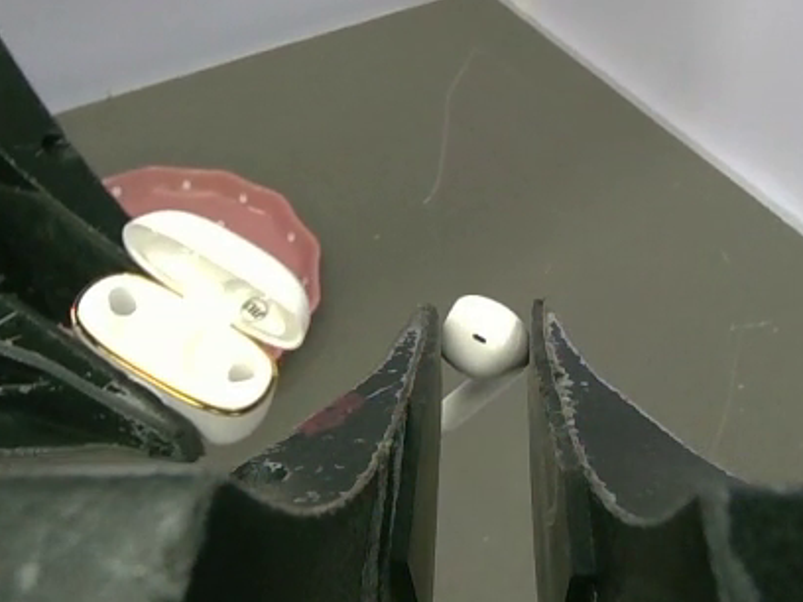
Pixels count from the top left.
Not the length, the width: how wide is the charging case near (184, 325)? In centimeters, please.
The charging case near (184, 325) is roughly 4.8 centimeters across.

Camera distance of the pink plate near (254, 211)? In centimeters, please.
The camera sees the pink plate near (254, 211) at a depth of 57.0 centimeters.

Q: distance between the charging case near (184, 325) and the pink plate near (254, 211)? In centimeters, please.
Straight-line distance, the charging case near (184, 325) to the pink plate near (254, 211): 39.4 centimeters.

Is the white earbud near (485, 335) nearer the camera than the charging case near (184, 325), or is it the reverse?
Comparing how far the white earbud near (485, 335) and the charging case near (184, 325) are from the camera, the nearer is the white earbud.

